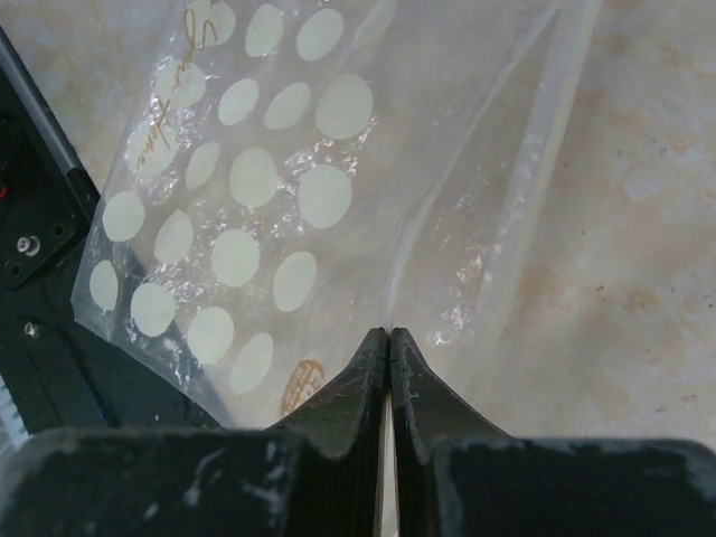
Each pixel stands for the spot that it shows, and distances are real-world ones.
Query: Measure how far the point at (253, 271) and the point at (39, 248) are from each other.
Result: 15.5 centimeters
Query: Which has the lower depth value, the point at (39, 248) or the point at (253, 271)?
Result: the point at (253, 271)
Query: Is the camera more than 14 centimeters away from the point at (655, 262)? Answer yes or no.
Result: yes
